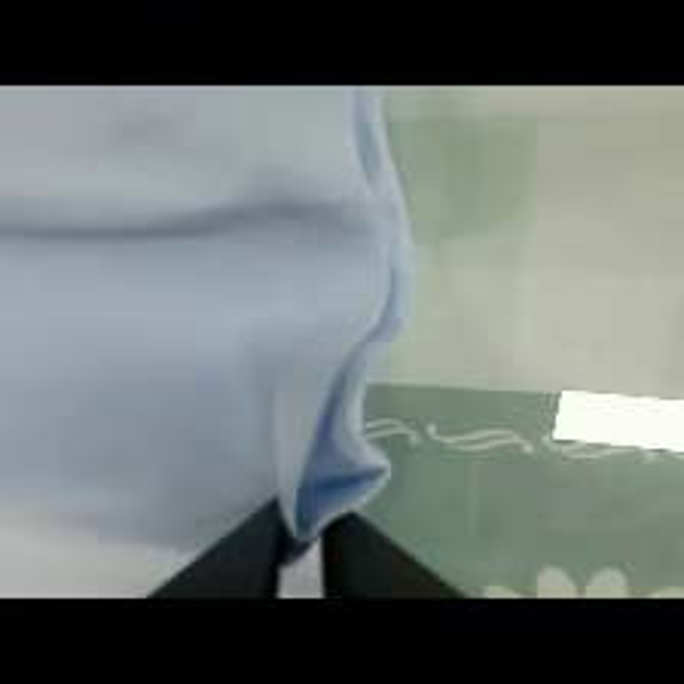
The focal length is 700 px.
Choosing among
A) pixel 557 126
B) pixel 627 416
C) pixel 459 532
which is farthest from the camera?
pixel 459 532

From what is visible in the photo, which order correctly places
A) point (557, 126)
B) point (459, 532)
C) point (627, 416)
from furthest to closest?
point (459, 532) > point (627, 416) > point (557, 126)

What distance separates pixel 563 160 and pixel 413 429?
0.096 meters

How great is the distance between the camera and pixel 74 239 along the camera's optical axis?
0.200 meters

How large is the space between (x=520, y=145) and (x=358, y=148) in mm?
40

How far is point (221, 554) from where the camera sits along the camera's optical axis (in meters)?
0.152

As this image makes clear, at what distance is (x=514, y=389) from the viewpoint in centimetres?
21.4

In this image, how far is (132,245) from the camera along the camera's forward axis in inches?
7.76

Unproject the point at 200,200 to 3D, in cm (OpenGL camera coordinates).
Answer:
(-2.6, 4.8, -18.5)

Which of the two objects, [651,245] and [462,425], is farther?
[462,425]

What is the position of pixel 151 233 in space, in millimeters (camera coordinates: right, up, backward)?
(-40, 41, -194)

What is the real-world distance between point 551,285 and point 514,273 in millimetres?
10

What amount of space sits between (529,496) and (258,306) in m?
0.114

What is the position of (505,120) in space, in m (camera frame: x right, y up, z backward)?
(0.050, 0.063, -0.170)

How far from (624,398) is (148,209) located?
0.483 ft

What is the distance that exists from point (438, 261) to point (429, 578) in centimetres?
9.2

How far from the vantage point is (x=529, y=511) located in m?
0.241

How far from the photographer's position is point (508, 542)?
25.1 cm

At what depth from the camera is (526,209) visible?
18.1cm

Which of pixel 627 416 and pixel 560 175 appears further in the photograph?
pixel 627 416

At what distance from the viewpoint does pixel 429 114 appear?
17.3 cm

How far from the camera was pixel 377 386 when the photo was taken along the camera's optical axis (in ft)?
0.737

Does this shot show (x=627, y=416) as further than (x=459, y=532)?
No
